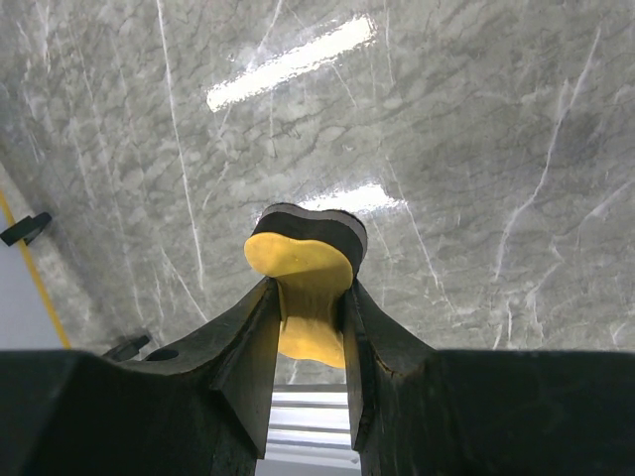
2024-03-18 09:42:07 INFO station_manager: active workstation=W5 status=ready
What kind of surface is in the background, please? A shiny grey marble-patterned surface
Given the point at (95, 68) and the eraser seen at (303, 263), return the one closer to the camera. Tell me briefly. Closer: the eraser seen at (303, 263)
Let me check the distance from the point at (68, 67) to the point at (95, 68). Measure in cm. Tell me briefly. My estimate is 2.6 centimetres.
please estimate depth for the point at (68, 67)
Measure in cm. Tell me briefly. It's 27.9 centimetres away.
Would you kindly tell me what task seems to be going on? Gripping and moving an object
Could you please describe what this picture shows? A dark gripper is holding a yellow and black object above a grey, marble-patterned surface with bright light reflections on it.
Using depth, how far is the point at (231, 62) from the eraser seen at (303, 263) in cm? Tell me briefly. Estimated: 16.5 centimetres.
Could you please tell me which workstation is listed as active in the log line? The active workstation is W5.
